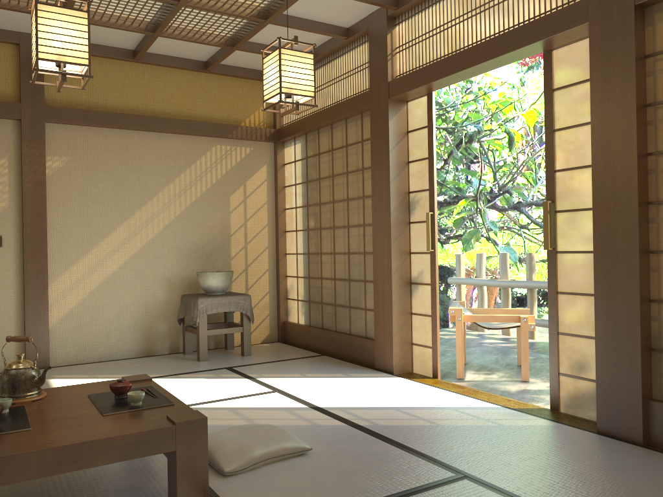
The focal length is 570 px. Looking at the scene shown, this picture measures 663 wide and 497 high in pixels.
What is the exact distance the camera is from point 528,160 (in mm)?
9919

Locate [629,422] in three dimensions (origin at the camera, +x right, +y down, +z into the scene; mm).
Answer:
(1532, 897, 2950)

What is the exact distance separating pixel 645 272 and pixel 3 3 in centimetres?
476

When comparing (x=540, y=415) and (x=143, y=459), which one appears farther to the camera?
(x=540, y=415)

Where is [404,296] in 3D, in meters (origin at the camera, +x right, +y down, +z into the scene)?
(0.60, 0.39, 4.70)

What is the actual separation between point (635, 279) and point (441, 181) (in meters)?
7.81

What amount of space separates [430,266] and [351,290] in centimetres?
100

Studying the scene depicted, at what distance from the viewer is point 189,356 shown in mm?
5589

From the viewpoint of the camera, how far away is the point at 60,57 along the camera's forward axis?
2.51 m

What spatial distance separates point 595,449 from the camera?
9.32ft

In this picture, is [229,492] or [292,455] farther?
[292,455]

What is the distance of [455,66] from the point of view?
3.99 m

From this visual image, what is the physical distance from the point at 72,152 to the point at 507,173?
728 centimetres

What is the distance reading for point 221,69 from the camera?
6.05 meters

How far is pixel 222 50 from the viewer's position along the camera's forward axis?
555cm

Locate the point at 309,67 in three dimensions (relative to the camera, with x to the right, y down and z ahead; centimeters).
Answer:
(-12, -100, 317)

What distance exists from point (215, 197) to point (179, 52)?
1480 millimetres

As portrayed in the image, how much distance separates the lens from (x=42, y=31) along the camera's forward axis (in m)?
2.48

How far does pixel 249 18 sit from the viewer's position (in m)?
4.66

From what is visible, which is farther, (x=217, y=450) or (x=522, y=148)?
(x=522, y=148)

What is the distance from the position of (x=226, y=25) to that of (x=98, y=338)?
10.2ft

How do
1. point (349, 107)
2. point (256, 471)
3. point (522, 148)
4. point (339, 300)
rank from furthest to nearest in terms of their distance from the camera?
point (522, 148) → point (339, 300) → point (349, 107) → point (256, 471)

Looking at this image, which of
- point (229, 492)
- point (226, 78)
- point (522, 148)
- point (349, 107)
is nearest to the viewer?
point (229, 492)
